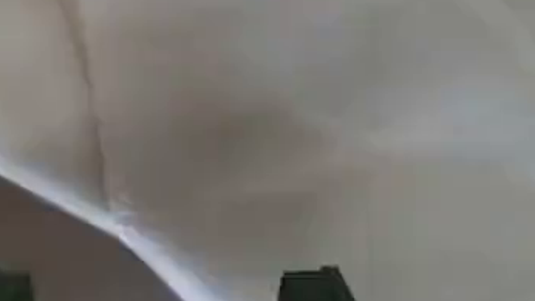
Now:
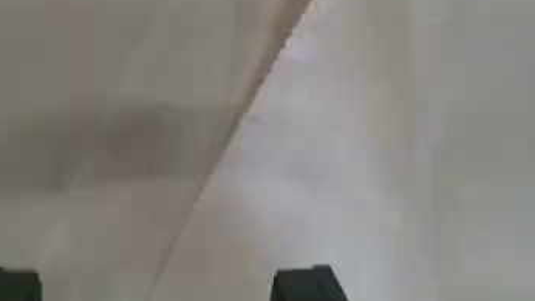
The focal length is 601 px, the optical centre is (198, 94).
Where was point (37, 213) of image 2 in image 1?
[217, 63]
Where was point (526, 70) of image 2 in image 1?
out of view
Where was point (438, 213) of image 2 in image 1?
out of view
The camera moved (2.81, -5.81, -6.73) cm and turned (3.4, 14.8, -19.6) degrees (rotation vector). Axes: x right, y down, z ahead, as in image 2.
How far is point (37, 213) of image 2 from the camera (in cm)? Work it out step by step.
Same point in image 1: (217, 63)
Lens distortion: small
Without the rotation = (217, 63) rotated by (-3.4, -14.8, 19.6) degrees = (66, 79)
Disparity in y = 79 - 213 = -134 px
Pixels from centre = 79 - 94 = -15 px
Depth = (focal length * move down - pixels from centre * move ahead) / disparity = (601 * (-5.81) - (-15) * (-6.73)) / (-134) = (-3491.81 - 100.95) / (-134) = -3592.76 / (-134) = 26.8 cm
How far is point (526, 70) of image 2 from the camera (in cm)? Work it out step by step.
Same point in image 1: out of view, so can't triangulate
Depth: about 28.7 cm
